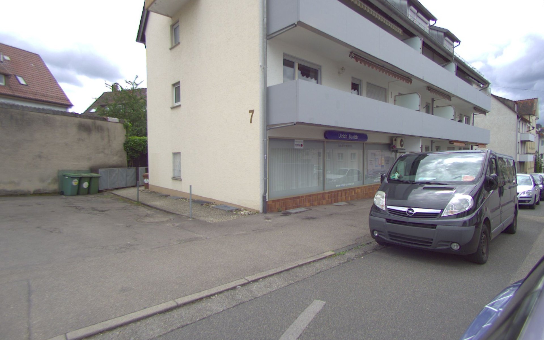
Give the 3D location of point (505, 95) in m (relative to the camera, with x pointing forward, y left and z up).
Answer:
(38.06, -32.03, 9.34)

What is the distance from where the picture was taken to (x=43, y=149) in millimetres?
13469

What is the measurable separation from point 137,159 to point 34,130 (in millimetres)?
6500

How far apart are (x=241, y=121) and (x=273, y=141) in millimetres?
1263

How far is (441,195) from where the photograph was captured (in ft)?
15.3

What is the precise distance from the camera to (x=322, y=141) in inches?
427

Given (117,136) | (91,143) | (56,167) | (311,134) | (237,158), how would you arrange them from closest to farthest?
(237,158) < (311,134) < (56,167) < (91,143) < (117,136)

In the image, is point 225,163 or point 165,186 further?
point 165,186

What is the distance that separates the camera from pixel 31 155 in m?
13.0

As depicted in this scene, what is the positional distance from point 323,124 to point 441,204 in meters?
4.68

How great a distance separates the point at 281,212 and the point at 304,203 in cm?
144

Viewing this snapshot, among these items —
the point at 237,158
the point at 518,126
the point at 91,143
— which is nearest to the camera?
the point at 237,158

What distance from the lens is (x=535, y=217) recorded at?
9403 millimetres

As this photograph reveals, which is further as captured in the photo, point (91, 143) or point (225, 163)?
point (91, 143)

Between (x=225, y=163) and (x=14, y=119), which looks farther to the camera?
(x=14, y=119)

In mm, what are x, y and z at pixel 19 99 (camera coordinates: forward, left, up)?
(27311, 24130, 6270)

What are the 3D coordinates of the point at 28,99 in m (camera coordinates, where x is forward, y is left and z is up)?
(28.01, 23.87, 6.44)

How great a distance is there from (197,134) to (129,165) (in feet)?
30.4

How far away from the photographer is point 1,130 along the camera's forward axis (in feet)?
39.2

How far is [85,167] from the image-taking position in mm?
15562

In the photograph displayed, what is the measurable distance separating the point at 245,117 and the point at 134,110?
19628 millimetres

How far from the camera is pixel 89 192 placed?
15030 millimetres

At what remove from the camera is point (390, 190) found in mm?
5428
